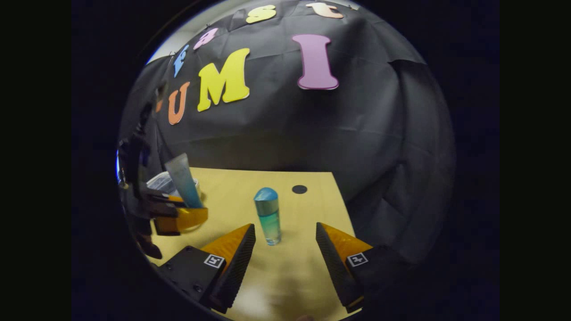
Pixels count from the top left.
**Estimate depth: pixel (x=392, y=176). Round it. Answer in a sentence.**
Pixel (x=392, y=176) is at a depth of 65 cm.

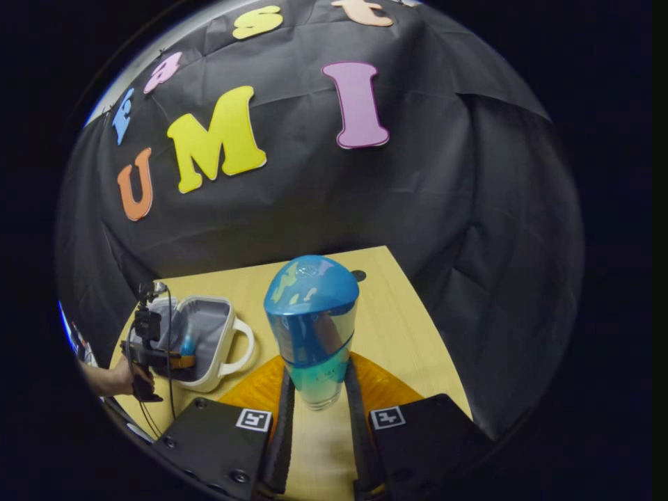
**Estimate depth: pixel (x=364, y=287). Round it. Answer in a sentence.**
Pixel (x=364, y=287) is at a depth of 63 cm.

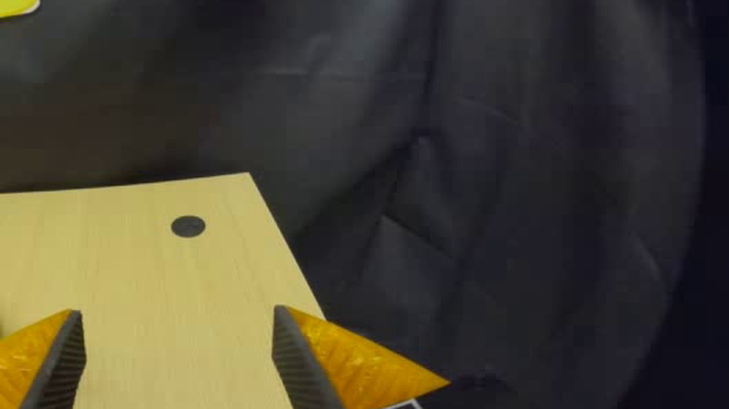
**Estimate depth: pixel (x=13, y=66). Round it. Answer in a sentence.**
Pixel (x=13, y=66) is at a depth of 48 cm.

